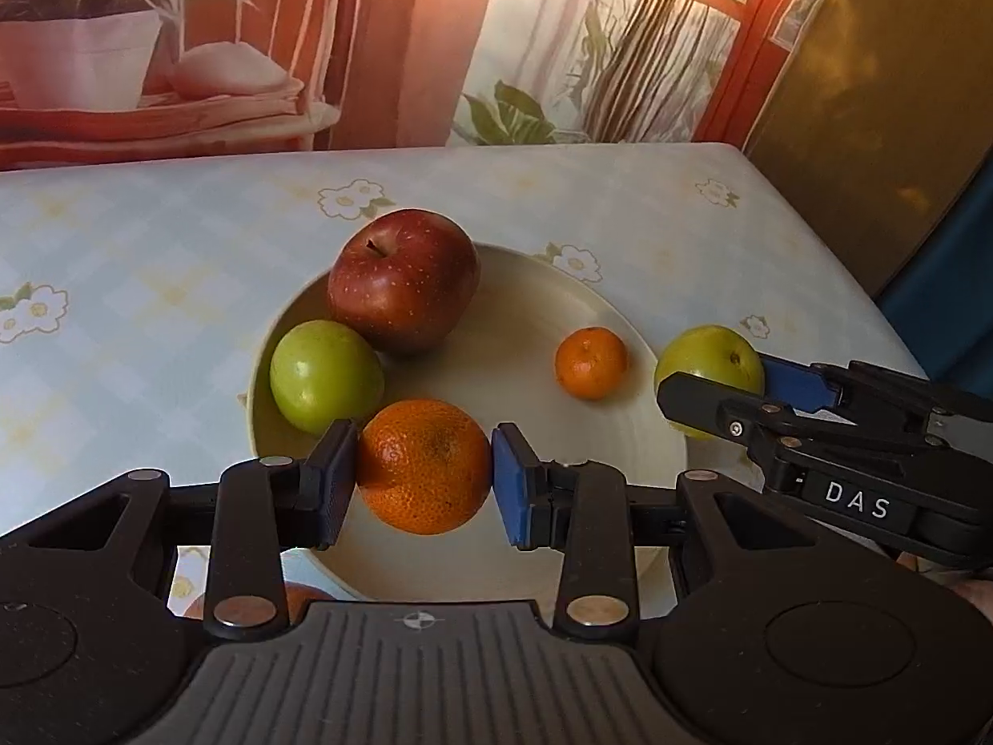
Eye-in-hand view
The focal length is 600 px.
true width of the small mandarin at (591, 362) ... 0.036 m
the small mandarin at (591, 362) depth from viewpoint ... 0.268 m
3D dist the pale blue checked cloth at (33, 312) to the red apple at (405, 280) ... 0.192 m
farther of the green apple at (325, 376) and the pale blue checked cloth at (33, 312) ... the pale blue checked cloth
